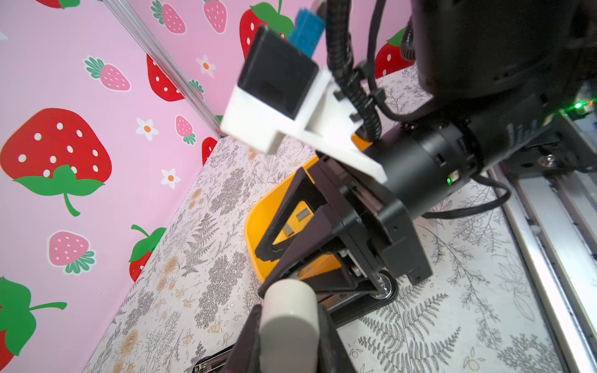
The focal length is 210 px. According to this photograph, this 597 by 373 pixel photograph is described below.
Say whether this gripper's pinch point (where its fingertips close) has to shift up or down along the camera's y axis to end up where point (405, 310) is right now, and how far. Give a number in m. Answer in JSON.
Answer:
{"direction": "down", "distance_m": 0.069}

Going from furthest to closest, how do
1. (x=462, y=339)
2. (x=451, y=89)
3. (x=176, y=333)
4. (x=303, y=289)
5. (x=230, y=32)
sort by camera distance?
(x=230, y=32), (x=176, y=333), (x=462, y=339), (x=451, y=89), (x=303, y=289)

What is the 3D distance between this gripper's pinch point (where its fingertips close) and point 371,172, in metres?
0.080

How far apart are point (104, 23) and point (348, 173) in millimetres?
810

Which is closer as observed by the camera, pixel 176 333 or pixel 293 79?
pixel 293 79

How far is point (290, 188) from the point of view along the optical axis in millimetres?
166

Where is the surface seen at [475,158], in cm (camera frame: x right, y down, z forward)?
(10.7, -2.0, 12.0)

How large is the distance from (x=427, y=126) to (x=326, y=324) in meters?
0.117

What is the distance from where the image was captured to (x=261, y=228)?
0.362 meters

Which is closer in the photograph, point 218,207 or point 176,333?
point 176,333

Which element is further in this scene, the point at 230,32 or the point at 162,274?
the point at 230,32

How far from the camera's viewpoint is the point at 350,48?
9.8 centimetres

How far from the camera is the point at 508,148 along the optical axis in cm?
12.0

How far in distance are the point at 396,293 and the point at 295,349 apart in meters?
0.214

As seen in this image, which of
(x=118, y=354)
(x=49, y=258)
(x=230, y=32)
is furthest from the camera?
(x=230, y=32)

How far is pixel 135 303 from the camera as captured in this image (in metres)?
0.470

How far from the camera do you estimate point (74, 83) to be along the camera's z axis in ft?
1.640

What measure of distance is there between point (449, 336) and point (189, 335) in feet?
1.218

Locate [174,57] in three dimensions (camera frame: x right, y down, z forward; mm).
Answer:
(-370, -416, 671)

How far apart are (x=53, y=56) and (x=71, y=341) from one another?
59.4 cm

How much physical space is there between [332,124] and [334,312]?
0.223 meters

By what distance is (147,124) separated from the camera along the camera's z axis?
0.630 m

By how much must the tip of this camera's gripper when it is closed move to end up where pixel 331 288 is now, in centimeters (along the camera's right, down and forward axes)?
(2.9, 0.9, 4.8)

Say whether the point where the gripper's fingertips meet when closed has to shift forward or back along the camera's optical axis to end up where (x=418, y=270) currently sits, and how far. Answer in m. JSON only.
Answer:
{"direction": "forward", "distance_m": 0.024}

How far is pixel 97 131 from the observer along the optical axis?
0.528 metres

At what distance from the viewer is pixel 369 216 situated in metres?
0.111

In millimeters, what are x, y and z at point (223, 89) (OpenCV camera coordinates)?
(-230, -342, 720)
